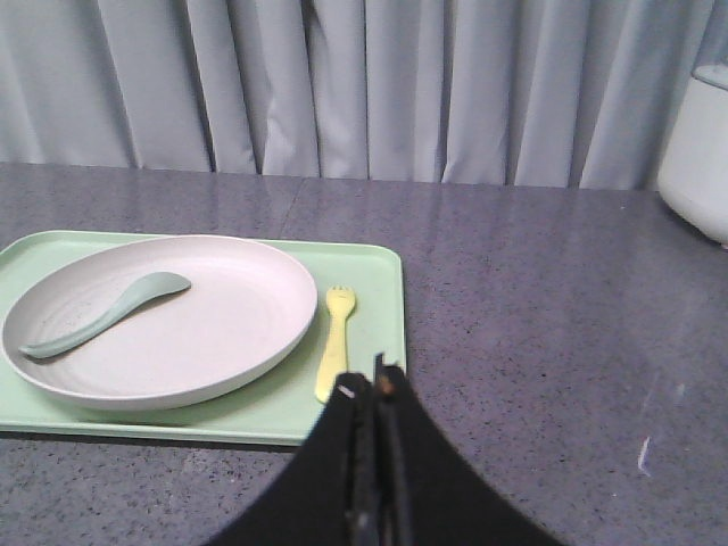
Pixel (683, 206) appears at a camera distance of 629 millimetres.
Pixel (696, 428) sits 373 millimetres from the camera.
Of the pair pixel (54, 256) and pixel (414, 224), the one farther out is pixel (414, 224).
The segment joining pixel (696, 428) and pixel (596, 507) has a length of 110 millimetres.
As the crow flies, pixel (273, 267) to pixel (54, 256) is 225 millimetres.
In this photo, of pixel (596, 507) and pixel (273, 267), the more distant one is pixel (273, 267).
